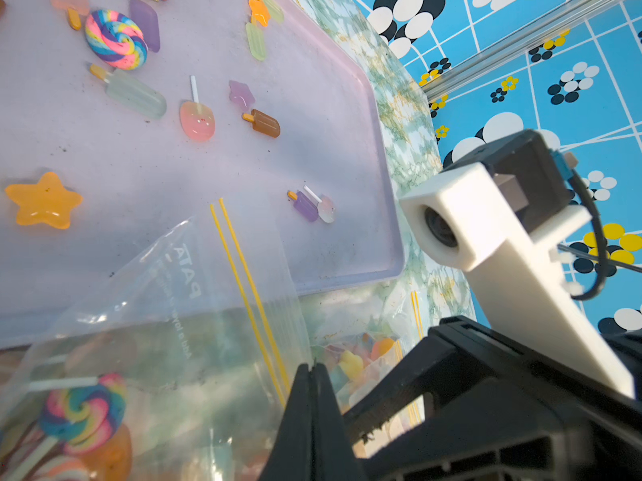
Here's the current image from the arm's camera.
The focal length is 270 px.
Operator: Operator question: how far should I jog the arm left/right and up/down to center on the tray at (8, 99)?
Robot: left 12.4 cm; up 8.1 cm
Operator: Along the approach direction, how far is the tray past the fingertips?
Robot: 6.0 cm
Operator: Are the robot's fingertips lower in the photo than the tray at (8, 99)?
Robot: yes
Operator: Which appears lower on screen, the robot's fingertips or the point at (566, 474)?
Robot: the point at (566, 474)
